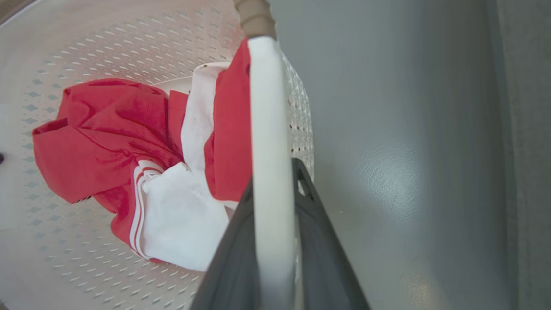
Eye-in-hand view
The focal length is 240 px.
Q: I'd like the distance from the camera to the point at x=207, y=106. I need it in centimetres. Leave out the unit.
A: 17.4
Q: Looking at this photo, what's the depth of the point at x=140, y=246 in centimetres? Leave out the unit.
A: 19.1
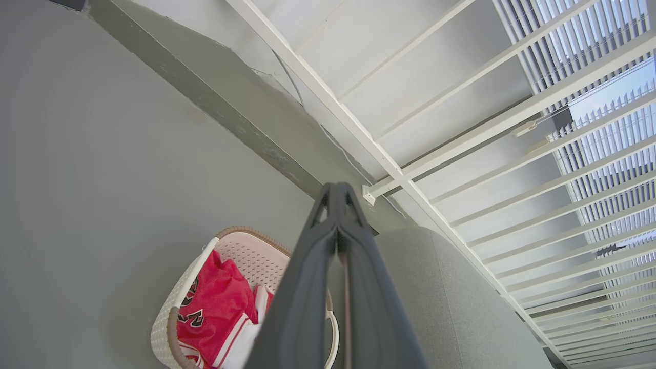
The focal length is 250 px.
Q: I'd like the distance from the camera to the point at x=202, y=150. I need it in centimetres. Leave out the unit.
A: 63.7
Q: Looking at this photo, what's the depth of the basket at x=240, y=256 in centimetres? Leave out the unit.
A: 49.9
